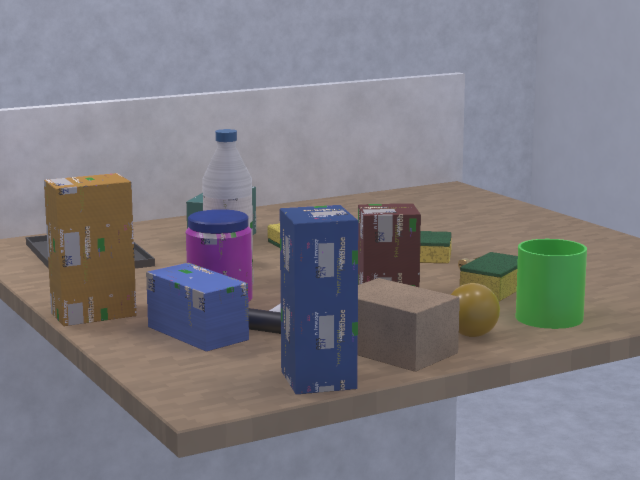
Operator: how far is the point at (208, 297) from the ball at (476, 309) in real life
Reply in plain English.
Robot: As the crow flies, the ball at (476, 309) to the point at (208, 297) is 0.33m.
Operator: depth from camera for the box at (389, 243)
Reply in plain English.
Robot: From the viewpoint of this photo, the box at (389, 243) is 1.76m away.
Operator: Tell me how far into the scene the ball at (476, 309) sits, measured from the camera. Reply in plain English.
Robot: The distance between the lens and the ball at (476, 309) is 1.60m.
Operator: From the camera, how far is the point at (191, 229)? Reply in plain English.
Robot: The distance from the camera to the point at (191, 229) is 1.74m.
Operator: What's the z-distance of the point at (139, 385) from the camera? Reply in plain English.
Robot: The image puts the point at (139, 385) at a depth of 1.48m.
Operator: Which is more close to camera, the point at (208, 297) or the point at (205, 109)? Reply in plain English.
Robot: Weighing the point at (208, 297) against the point at (205, 109) for camera distance, the nearer is the point at (208, 297).
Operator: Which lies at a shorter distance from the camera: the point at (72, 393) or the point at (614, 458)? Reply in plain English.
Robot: The point at (72, 393) and the point at (614, 458) differ in depth, and the closer of them is the point at (72, 393).
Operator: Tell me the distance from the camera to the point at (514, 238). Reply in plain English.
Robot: In camera coordinates, the point at (514, 238) has a depth of 2.11m.
